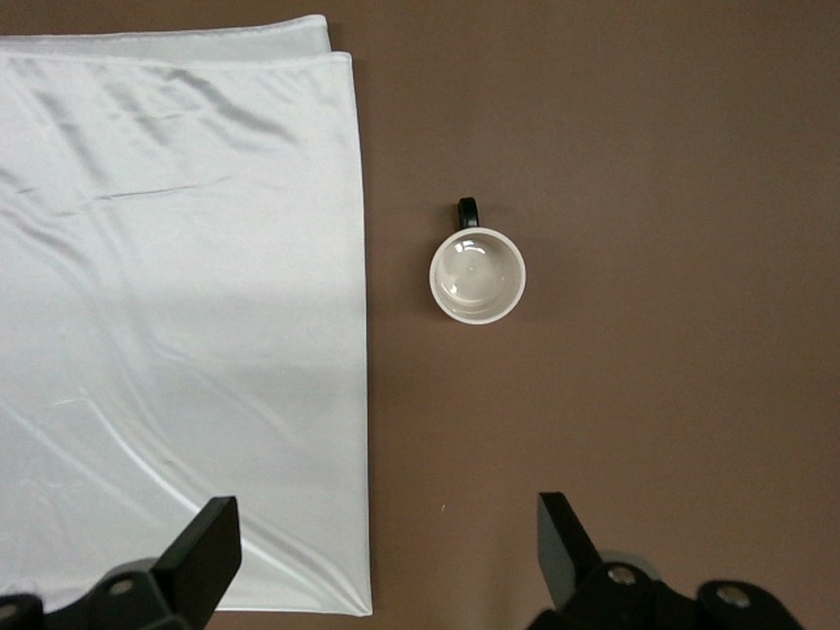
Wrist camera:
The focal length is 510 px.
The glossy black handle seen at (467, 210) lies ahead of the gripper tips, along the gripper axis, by 14.8in.
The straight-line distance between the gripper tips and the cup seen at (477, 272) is 17.2in.
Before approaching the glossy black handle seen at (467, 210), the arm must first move 2.4in to the right and 5.0in up.
